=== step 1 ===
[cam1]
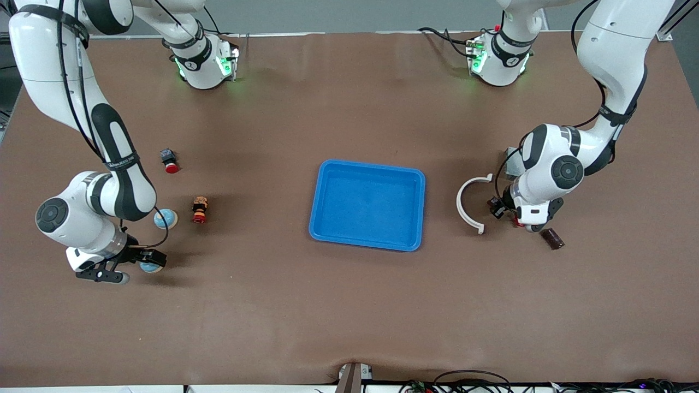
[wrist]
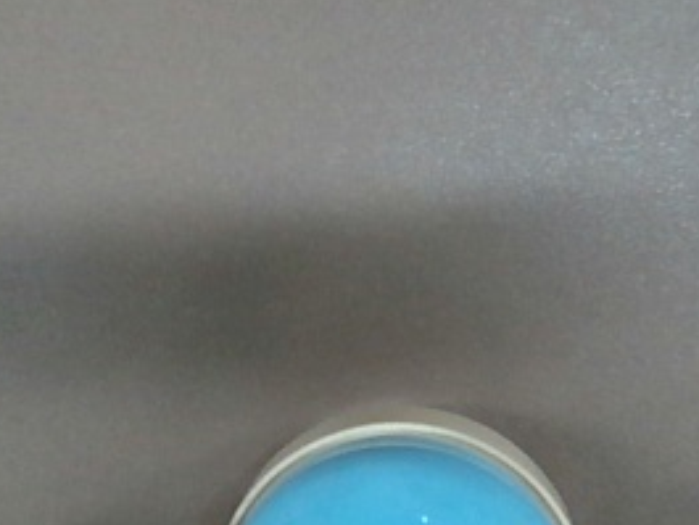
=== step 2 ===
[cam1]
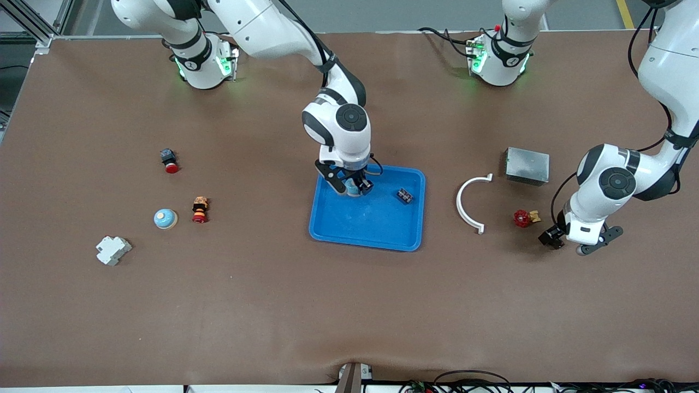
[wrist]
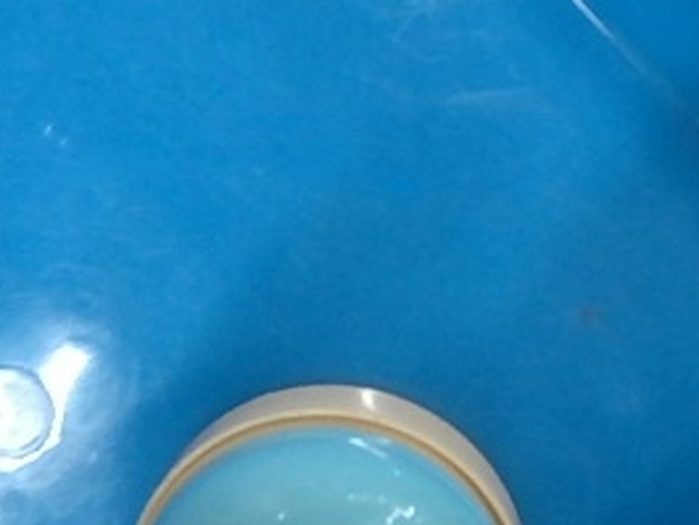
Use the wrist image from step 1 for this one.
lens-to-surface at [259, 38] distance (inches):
7
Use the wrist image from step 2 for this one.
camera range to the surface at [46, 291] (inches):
7
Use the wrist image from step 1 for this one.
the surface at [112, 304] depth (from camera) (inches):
7
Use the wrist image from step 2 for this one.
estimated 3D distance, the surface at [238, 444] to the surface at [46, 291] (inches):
2
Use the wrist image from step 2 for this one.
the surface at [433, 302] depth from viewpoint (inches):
6
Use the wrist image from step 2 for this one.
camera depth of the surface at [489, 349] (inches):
6
